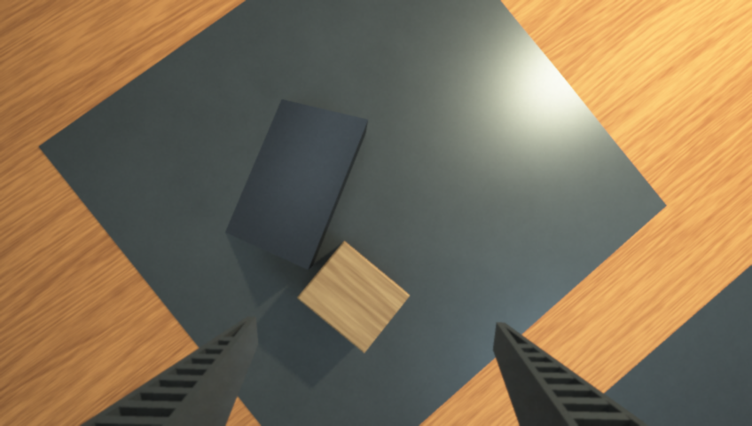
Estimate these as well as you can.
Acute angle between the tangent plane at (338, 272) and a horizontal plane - 0 degrees
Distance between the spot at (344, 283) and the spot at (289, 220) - 66 millimetres
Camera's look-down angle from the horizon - 84 degrees
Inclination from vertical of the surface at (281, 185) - 64 degrees
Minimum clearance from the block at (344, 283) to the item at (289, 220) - 7 millimetres
